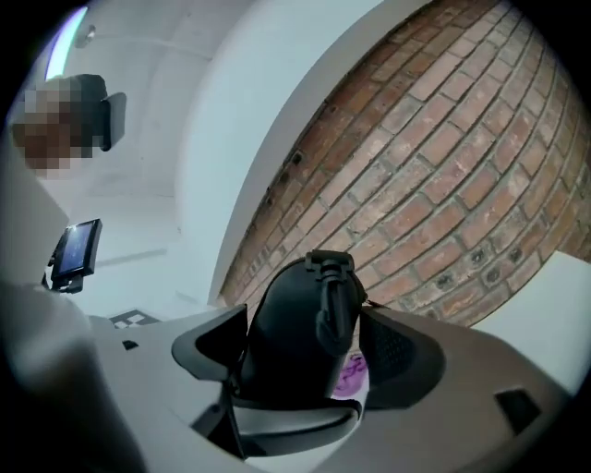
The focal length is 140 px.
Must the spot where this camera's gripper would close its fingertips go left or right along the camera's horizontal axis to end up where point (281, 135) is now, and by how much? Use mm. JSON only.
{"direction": "left", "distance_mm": 38}

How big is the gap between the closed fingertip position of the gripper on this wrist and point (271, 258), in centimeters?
47.2

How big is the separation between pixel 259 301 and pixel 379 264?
629 millimetres

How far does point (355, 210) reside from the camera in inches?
13.03

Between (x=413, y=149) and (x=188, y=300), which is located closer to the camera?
(x=413, y=149)

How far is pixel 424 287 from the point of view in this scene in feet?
0.804

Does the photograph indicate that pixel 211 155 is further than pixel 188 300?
No

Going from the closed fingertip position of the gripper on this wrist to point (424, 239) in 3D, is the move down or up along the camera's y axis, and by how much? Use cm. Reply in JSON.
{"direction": "up", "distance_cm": 5.0}

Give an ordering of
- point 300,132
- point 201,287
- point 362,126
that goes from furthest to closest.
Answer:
point 201,287 > point 300,132 > point 362,126

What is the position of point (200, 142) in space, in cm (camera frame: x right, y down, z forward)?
(-57.7, -56.4, 62.5)

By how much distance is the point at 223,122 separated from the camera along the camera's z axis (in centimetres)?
43.0

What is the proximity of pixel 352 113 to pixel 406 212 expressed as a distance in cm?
29.6

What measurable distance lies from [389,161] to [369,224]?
0.155 meters

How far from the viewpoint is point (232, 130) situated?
38.5 cm

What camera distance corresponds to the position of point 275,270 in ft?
1.846

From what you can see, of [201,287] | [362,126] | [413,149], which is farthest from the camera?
[201,287]

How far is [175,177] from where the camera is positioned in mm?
1451

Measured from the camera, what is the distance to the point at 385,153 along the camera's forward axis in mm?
262

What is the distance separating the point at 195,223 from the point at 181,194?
0.693 meters

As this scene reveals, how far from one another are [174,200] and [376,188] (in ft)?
7.566

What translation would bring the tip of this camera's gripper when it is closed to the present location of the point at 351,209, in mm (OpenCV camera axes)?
(142, -127, 232)

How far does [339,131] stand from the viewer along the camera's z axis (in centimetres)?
31.8

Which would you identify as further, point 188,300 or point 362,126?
point 188,300

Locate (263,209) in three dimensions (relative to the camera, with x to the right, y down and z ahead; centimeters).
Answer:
(-14.4, -11.9, 55.5)

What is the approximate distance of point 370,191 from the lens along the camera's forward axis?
301 millimetres

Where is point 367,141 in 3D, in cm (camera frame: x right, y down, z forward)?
(17.0, -23.7, 28.0)

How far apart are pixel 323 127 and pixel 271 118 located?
0.161 meters
